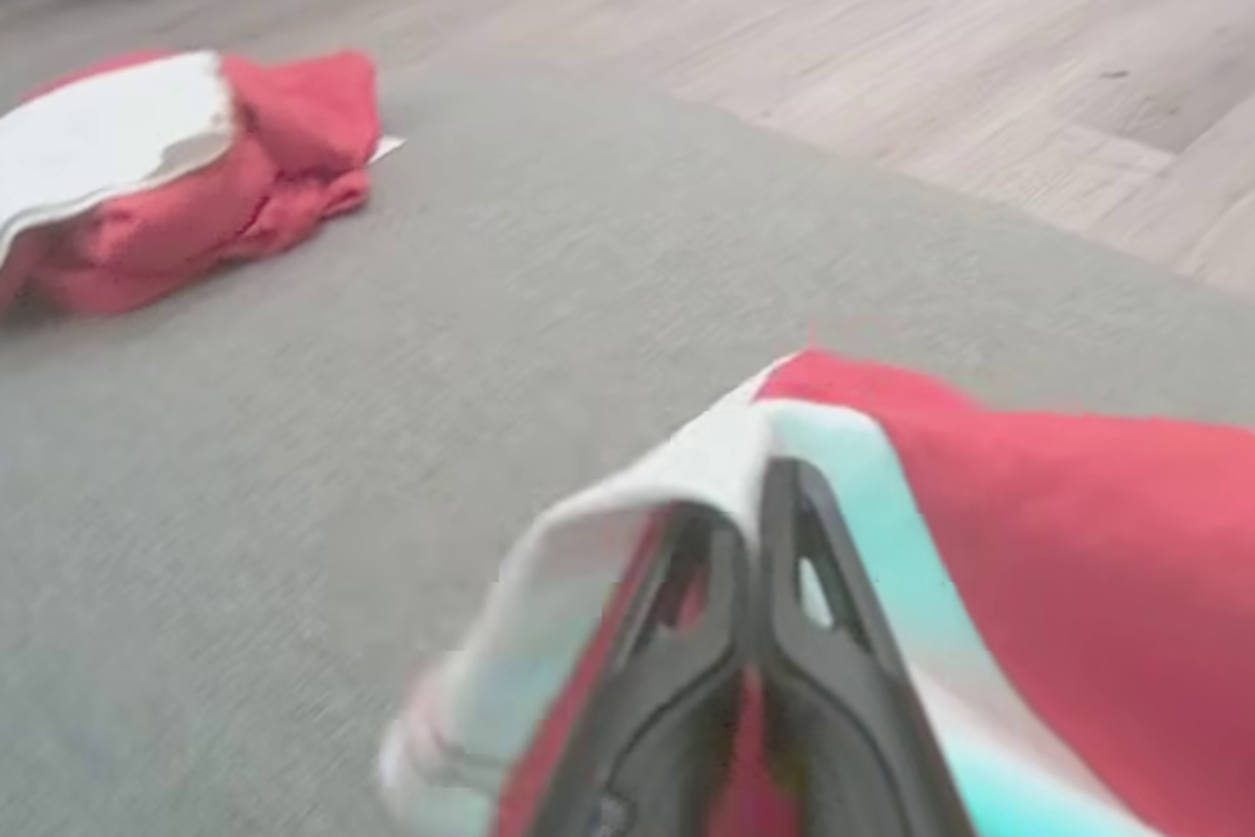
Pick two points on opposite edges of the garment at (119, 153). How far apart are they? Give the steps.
True span ≈ 8.7 cm
Opposite edges: (87, 71), (173, 290)
Span in the image = √((173 − 87)² + (290 − 71)²) = 235 px
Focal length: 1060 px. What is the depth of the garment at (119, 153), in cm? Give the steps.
Distance = focal length × true span / span in the image = 1060 × 8.7 / 235 = 39.2 cm
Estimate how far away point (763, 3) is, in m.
1.532
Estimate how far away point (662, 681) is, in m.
0.078
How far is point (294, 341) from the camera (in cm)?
35.0
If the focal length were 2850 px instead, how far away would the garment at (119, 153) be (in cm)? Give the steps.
Distance = focal length × true span / span in the image = 2850 × 8.7 / 235 = 105.5 cm
